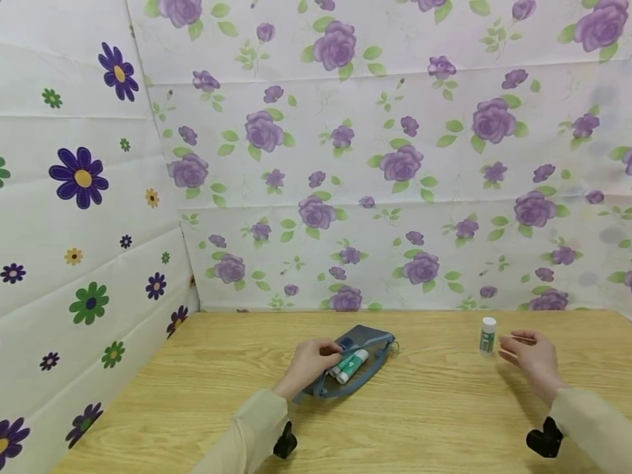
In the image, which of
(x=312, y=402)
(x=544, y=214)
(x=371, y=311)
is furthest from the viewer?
(x=371, y=311)

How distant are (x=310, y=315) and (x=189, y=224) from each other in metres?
0.37

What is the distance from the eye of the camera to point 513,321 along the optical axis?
0.68 m

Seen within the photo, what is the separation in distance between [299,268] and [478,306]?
425 mm

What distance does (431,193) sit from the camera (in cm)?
66.9

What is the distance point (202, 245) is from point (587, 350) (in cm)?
82.6

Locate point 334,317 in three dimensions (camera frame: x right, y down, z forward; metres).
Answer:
(0.045, 0.213, 0.770)

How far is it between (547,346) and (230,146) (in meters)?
0.69

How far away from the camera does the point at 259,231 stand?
0.74 metres

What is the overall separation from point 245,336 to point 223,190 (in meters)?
0.37

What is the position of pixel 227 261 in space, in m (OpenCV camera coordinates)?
(-0.211, 0.065, 0.784)

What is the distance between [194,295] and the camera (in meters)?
0.84

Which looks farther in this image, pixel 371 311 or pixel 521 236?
pixel 371 311

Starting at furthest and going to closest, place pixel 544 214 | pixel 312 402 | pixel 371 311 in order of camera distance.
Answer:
pixel 371 311
pixel 544 214
pixel 312 402

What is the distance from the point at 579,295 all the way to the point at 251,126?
0.82 meters

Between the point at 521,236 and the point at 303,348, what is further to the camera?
the point at 521,236

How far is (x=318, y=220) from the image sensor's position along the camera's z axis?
726 millimetres

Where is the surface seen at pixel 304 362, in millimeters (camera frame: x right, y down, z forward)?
(-18, 221, 511)

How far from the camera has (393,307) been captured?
0.76 meters

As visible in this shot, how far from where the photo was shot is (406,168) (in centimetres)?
66.4

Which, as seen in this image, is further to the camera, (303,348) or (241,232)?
(241,232)

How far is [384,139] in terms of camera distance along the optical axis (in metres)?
0.65

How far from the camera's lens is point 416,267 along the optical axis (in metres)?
0.73
